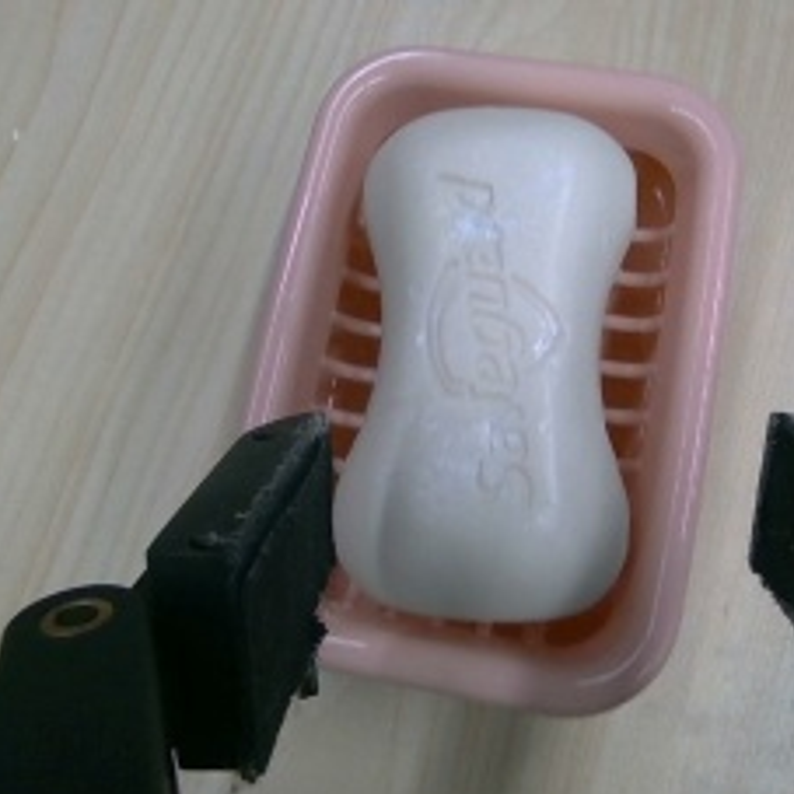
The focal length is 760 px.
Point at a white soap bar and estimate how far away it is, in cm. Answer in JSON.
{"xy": [491, 369], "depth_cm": 12.4}
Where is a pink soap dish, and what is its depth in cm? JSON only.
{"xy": [708, 246], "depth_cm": 14.1}
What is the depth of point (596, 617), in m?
0.136
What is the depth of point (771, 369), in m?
0.170
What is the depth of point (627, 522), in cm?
13.0
